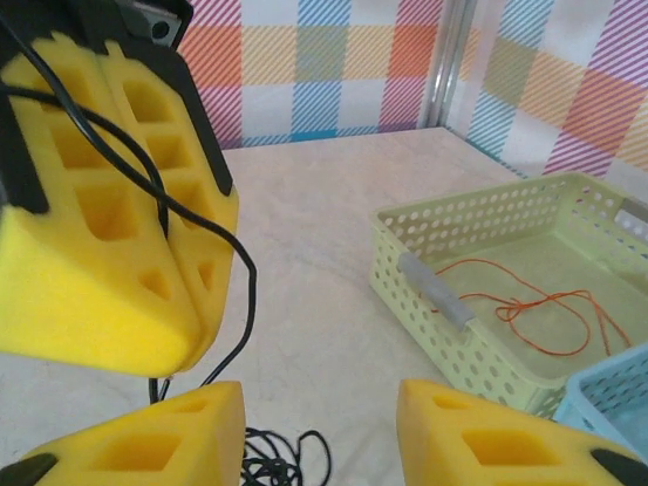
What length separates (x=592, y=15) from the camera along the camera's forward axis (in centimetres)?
58.6

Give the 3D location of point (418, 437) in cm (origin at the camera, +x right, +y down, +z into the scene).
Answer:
(1.6, 3.2, 7.8)

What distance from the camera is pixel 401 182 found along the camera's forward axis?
0.646m

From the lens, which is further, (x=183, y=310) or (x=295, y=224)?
(x=295, y=224)

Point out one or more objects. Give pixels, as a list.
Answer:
- green basket (413, 243)
- black cable (251, 301)

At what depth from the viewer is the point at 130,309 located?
76mm

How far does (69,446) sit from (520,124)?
76.6 cm

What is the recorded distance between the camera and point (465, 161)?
2.381 ft

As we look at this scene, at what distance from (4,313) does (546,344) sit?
42.9 centimetres

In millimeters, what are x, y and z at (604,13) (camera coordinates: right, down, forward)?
(350, -288, 572)

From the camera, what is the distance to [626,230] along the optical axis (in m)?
0.492

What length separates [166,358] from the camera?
0.276ft

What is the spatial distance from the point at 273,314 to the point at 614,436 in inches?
10.45

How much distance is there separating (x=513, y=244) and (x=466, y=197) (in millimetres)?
114

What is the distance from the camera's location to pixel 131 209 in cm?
8.3

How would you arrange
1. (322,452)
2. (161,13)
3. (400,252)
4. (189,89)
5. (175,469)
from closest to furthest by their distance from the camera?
1. (175,469)
2. (189,89)
3. (161,13)
4. (322,452)
5. (400,252)

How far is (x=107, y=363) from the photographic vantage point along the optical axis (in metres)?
0.084

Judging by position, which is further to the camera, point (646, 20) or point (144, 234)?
point (646, 20)
